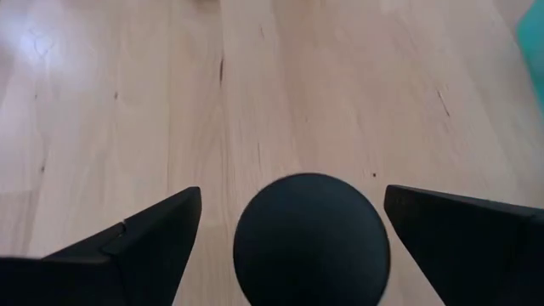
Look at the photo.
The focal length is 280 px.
the mint-green-capped jar height off gripper centerline, wrist view: Up by 73mm.
tool tip to the mint-green-capped jar along axis: 131mm.
the mint-green-capped jar sideways distance from gripper: Right by 184mm.
